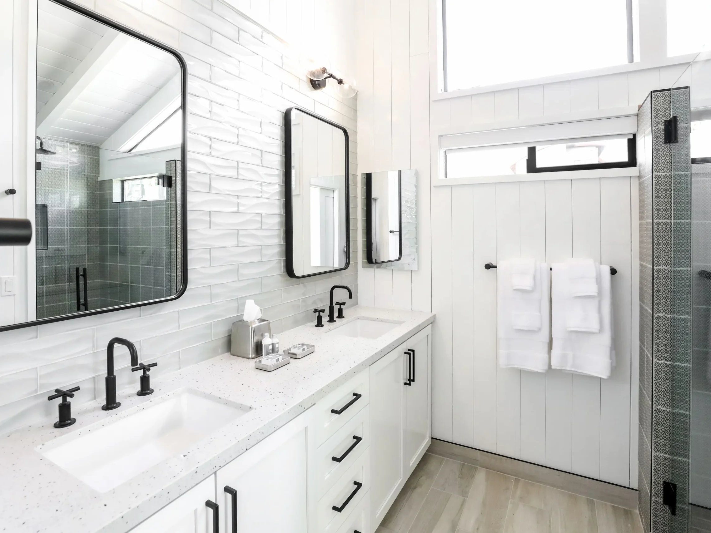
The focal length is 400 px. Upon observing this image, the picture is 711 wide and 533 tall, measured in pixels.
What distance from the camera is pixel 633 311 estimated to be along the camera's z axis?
201cm

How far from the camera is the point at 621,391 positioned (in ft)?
6.73

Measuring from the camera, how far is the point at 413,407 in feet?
7.03

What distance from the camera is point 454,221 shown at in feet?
7.84

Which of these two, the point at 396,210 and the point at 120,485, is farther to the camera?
the point at 396,210

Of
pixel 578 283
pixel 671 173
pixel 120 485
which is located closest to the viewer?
pixel 120 485

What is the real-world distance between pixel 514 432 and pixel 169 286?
201cm

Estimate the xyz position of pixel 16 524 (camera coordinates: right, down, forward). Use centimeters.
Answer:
(-60, 46, 70)

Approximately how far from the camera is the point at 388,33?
2.57 metres

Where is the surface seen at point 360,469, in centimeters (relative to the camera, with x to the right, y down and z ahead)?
(2, 81, 158)

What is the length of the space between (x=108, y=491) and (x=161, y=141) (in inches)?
42.6

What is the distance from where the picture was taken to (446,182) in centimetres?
239

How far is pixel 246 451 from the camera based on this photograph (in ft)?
3.30

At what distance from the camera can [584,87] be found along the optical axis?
2065 millimetres

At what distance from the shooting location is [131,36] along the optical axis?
1.30 meters

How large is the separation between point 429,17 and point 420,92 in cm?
45

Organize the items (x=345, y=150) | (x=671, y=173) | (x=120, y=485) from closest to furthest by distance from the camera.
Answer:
(x=120, y=485) < (x=671, y=173) < (x=345, y=150)

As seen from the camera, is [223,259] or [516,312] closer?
[223,259]

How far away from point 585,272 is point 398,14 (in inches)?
76.0

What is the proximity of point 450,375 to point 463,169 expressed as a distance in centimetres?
127

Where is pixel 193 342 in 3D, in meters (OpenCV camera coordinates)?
(-0.63, 0.29, 1.54)

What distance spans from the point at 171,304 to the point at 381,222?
1.49m
